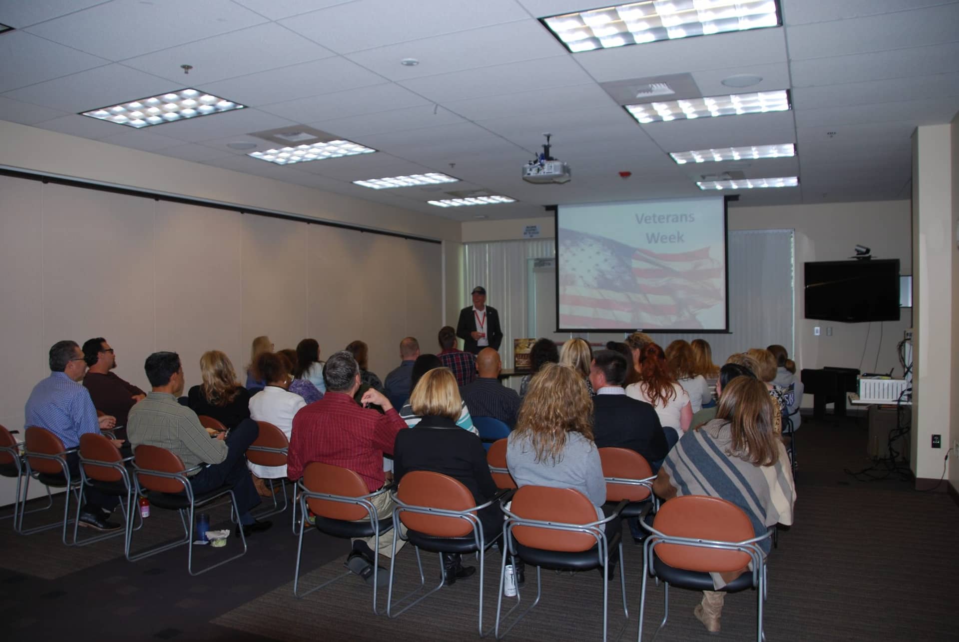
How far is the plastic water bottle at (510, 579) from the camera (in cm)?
368.2
